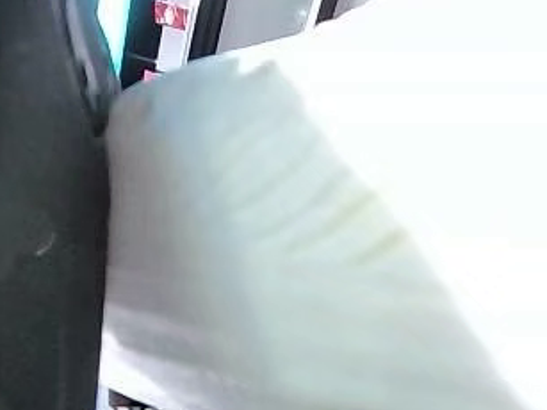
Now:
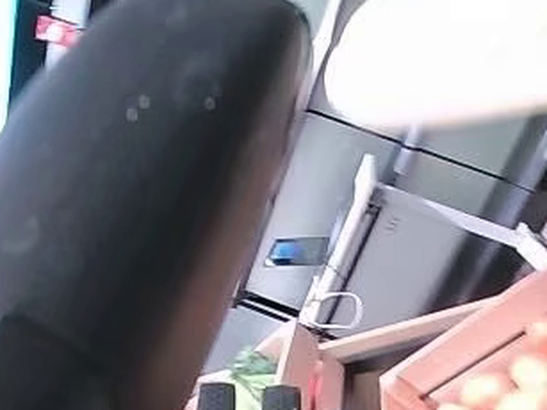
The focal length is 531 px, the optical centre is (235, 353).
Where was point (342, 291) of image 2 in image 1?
hidden
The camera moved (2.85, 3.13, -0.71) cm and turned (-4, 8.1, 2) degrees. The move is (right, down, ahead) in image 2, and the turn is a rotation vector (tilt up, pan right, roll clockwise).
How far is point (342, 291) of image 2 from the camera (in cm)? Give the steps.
Same point in image 1: hidden, so can't triangulate
Depth: about 184.7 cm
